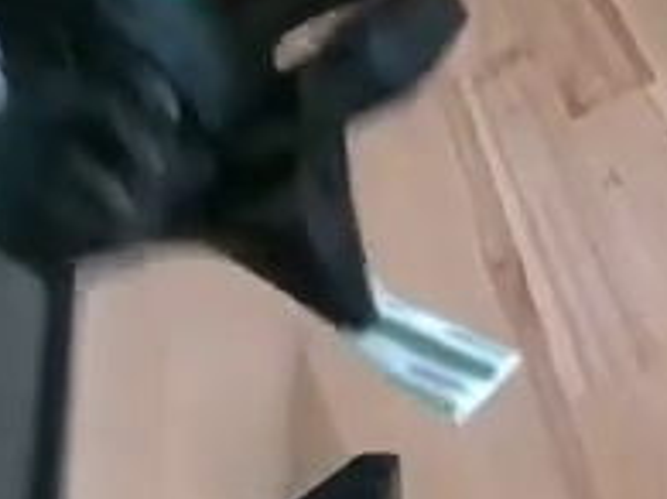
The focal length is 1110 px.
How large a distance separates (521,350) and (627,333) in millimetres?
44

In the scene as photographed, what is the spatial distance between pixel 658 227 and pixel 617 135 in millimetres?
63

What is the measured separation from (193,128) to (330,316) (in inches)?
3.59

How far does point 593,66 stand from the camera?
535 mm

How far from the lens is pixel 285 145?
342mm

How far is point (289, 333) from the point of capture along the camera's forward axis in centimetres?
51.1

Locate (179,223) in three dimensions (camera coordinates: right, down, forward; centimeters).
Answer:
(-4.7, -0.8, 36.6)

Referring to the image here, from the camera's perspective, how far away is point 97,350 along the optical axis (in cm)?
56.6

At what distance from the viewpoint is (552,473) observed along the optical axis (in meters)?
0.398

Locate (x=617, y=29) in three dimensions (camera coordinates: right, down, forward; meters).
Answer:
(0.143, -0.110, 0.546)

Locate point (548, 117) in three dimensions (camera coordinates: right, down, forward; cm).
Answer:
(10.5, -6.3, 52.6)

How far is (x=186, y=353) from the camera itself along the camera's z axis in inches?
21.03

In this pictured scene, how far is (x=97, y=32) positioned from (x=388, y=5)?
83 mm

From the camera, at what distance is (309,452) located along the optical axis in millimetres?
458

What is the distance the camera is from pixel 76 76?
32.6 cm

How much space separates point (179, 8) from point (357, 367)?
0.633 ft

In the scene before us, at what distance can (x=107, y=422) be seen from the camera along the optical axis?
529 mm
